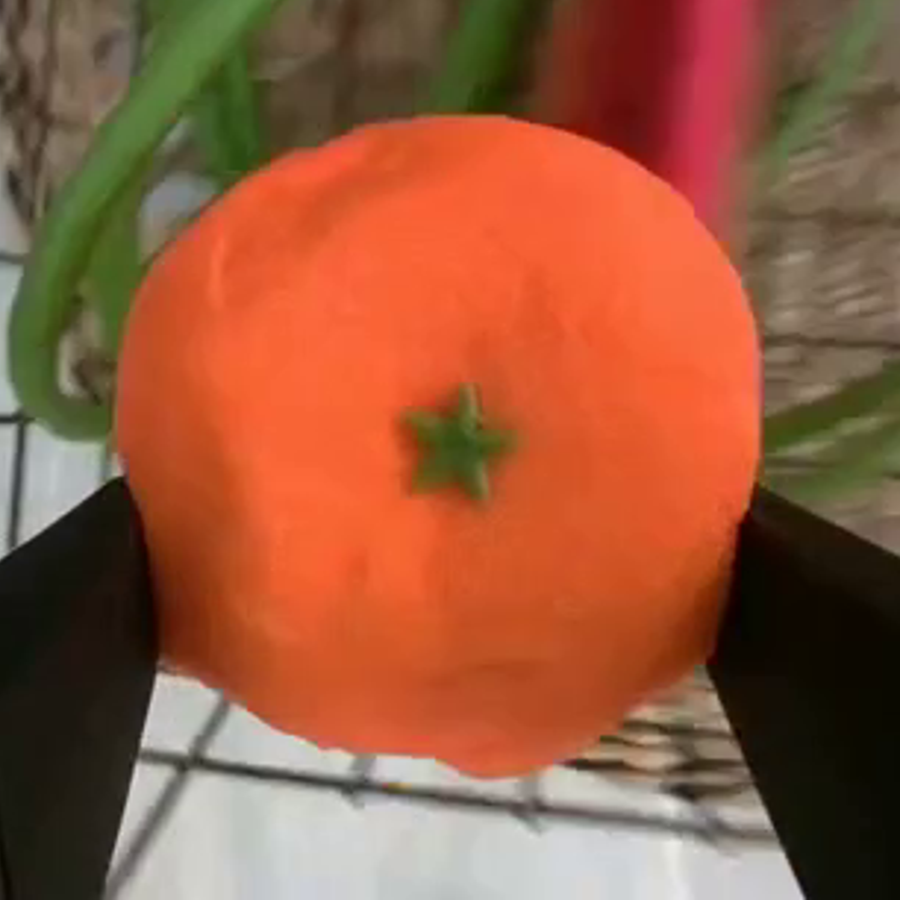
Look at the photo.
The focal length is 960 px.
1. The orange — how wide is it in reality (centimeters)? Reply in plain English.
For the orange, the width is 6.1cm.
